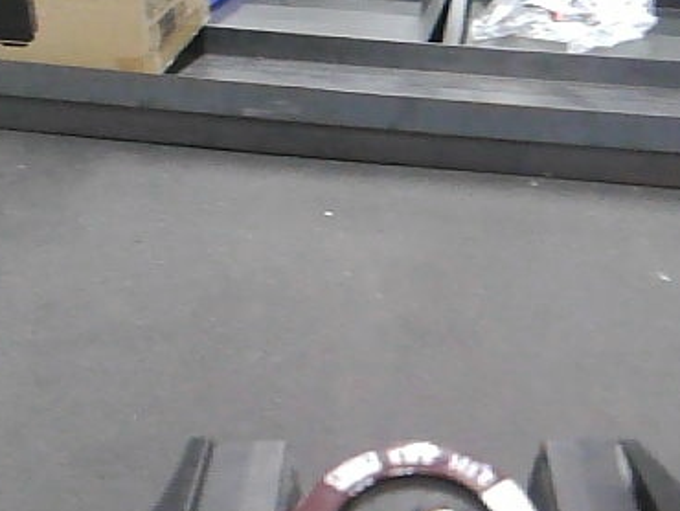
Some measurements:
### Give the depth of the grey mat at (375,309) relative to the camera. (Unit: inches)
27.5

### Please report the distance between the lens and the point at (135,399). (Unit: inches)
24.1

### The point at (190,105) is further than the point at (671,282) by how much, in inches?
7.1

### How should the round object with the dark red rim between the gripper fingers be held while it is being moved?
Gently but firmly, from both sides.

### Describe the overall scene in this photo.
A wide, plain grey surface with a few small pale specks fills most of the view, bordered at the back by a long dark raised edge. Beyond the edge are part of a cardboard box on the left and some crumpled, shiny plastic on the right. At the bottom, two dark gripper fingers sit on either side of a round object with a dark red rim and white markings.

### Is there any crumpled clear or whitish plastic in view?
Yes, at the upper right.

### The point at (374,388) or the point at (52,188), which one's closer?
point at (374,388)

